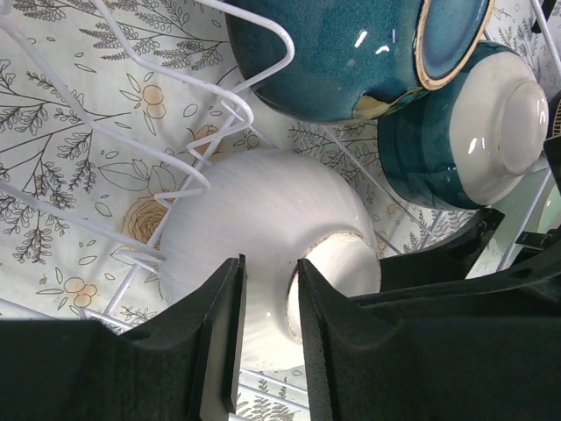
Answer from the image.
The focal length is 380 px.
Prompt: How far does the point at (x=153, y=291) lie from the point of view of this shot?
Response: Looks like 8.5 inches.

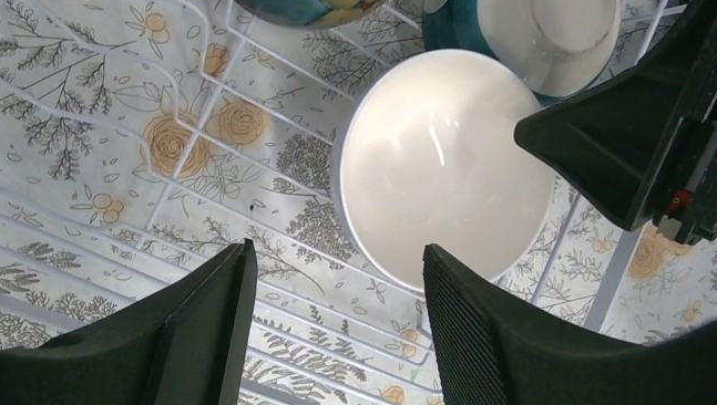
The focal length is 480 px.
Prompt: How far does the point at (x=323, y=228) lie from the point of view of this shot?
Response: Looks like 12.1 inches.

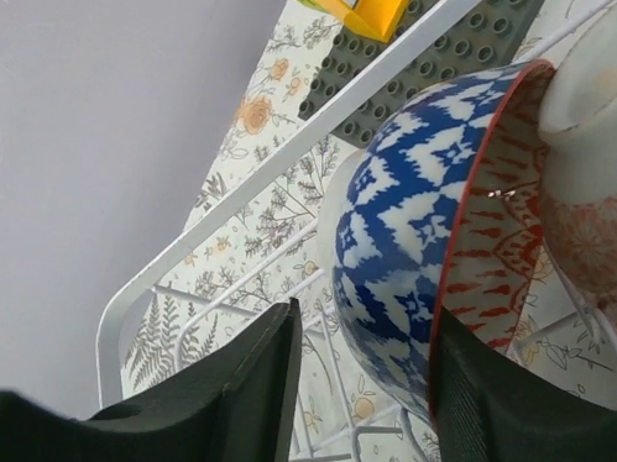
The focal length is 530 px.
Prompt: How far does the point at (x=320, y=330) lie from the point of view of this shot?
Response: Looks like 12.4 inches.

